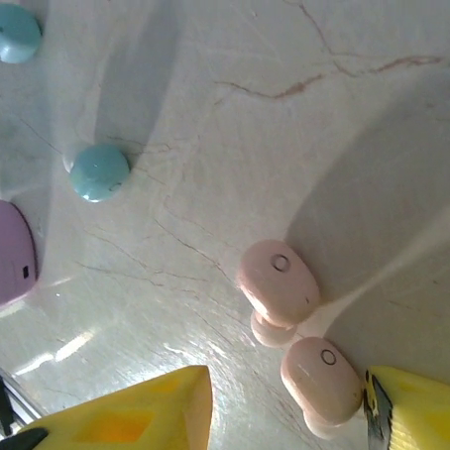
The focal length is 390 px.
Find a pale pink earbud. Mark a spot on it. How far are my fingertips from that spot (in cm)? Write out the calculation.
Where the fingertips would meet: pixel (287, 386), depth: about 9.3 cm
Pale pink earbud: pixel (319, 377), depth: about 9.1 cm
Forward = object depth - fingertip depth = 9.1 - 9.3 = -0.2 cm
Right of the fingertips: about 0.8 cm
Down from the fingertips: about -0.3 cm
Distance = sqrt(forward^2 + right^2 + down^2) = sqrt((-0.2)^2 + 0.8^2 + (-0.3)^2) = 0.9 cm
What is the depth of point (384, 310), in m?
0.087
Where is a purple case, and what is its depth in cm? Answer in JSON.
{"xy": [2, 262], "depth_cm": 18.3}
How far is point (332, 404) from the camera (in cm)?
9.0
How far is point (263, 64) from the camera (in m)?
0.085
